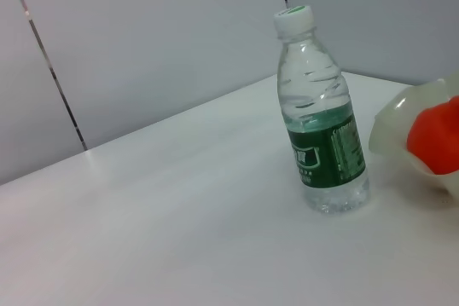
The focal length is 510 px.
The bottle at (311, 84) would fall on which page of a book spread, right or left, if the image is printed as-is?
Answer: right
After rotating the image 180 degrees, would the white cap at (294, 20) be shown higher than the bottle at (311, 84)?
Answer: no
Does the white cap at (294, 20) need a bigger clear spot on the shelf than the bottle at (311, 84) before the robot sets it down?
Answer: no
Hooking the bottle at (311, 84) and towing it rightward across the picture would take it which way, away from the centre or toward the centre?
Answer: away from the centre
